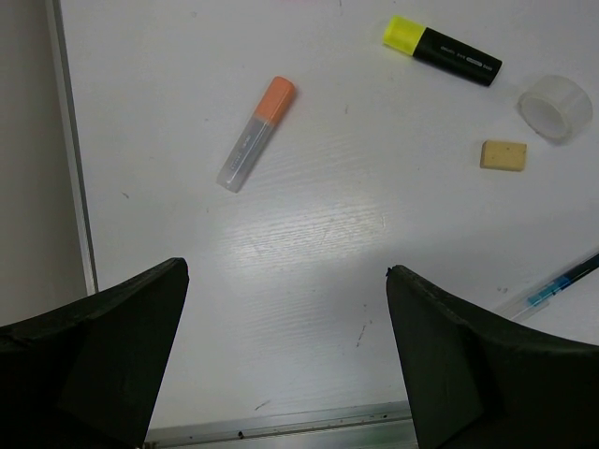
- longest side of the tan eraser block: 3.5 cm
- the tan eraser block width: 2.3 cm
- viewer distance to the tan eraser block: 30.9 cm
